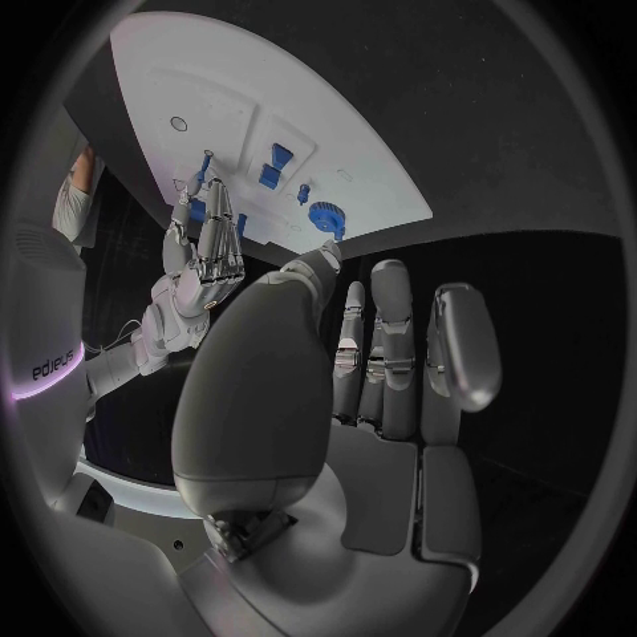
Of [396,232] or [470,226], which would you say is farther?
[396,232]

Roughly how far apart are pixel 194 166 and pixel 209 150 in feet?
0.15

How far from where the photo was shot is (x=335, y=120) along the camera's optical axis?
0.13 metres

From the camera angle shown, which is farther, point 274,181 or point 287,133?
point 274,181

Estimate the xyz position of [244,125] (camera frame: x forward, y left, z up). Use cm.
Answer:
(13.1, 7.6, 15.4)

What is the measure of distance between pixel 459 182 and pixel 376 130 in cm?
10.5

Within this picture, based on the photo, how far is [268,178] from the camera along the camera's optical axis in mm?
190

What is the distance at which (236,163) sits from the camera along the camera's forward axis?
0.606ft

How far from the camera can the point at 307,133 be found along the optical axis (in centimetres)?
14.4

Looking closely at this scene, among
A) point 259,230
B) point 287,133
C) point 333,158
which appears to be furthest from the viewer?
point 259,230

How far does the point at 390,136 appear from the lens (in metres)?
0.13

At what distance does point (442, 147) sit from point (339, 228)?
0.20 m

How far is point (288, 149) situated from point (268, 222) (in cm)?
20.0

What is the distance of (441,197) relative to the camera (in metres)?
0.18

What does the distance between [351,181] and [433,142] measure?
10.6 cm

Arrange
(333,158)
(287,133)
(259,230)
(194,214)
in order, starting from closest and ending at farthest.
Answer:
(287,133), (333,158), (194,214), (259,230)

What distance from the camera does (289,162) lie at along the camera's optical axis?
178 mm

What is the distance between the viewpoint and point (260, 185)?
0.746ft

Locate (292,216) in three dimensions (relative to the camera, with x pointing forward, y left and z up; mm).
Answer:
(320, 55, 155)

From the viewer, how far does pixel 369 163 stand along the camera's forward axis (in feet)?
0.55

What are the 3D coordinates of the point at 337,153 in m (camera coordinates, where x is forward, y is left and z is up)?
(0.163, -0.017, 0.142)

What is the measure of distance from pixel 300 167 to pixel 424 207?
6.52 inches
